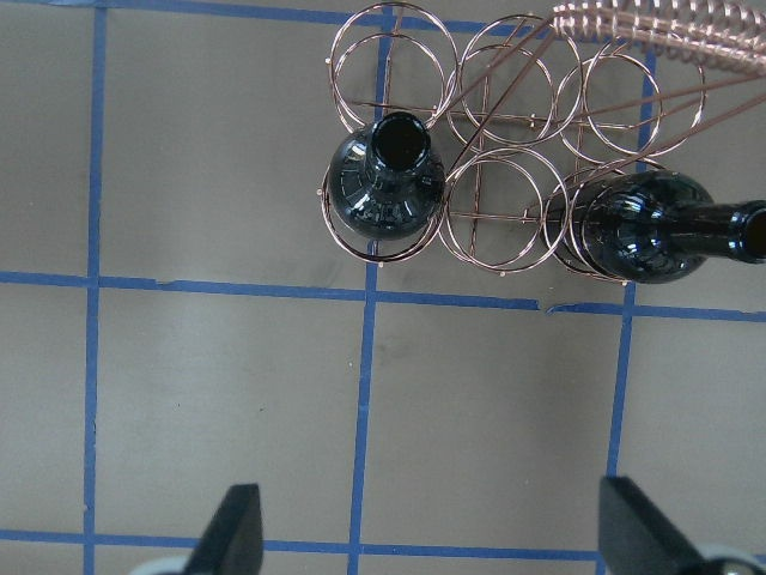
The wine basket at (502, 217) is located 36.4 centimeters from the end effector's fingertips.
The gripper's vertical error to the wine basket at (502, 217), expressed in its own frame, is 8.9 centimeters up.
